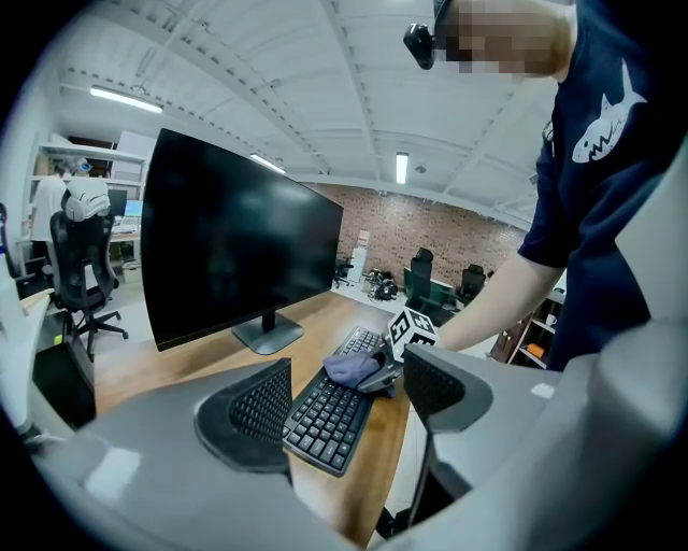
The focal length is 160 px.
> What distance separates the keyboard at [329, 415] from the camera? Use a full sentence.
The camera is separated from the keyboard at [329, 415] by 0.24 m.
> Let me know the depth of the spot at [326, 138]. Use a full sentence.
The camera sees the spot at [326, 138] at a depth of 2.67 m.
> Need depth of the spot at [255, 146] from the camera. Tell me briefly.
The spot at [255, 146] is at a depth of 3.14 m.
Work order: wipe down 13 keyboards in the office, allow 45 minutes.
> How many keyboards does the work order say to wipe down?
13 keyboards
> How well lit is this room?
It is brightly lit, with strip lights on the ceiling.
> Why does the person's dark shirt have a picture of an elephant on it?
The picture on the shirt is a white shark, not an elephant.
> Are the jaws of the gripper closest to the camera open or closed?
They are open, with a clear gap between them.
